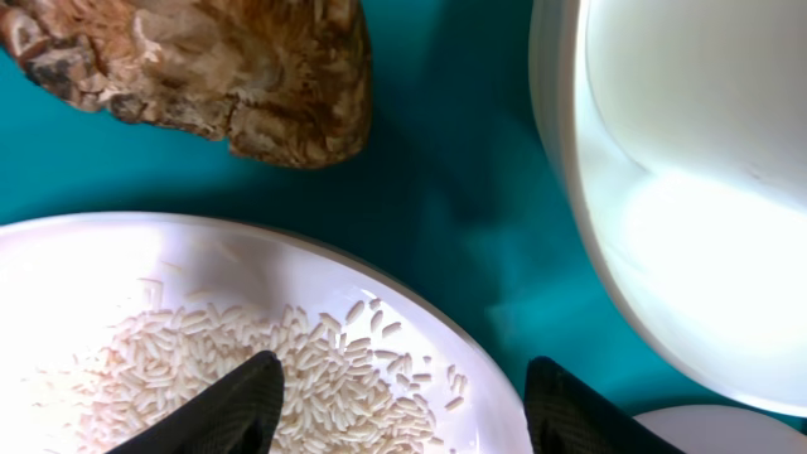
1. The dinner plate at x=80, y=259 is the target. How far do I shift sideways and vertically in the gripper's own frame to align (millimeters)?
73 mm to the left, then 25 mm up
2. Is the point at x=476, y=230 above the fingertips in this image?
yes
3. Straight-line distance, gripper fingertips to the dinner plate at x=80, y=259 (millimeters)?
78 mm
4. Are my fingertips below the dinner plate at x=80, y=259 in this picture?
yes
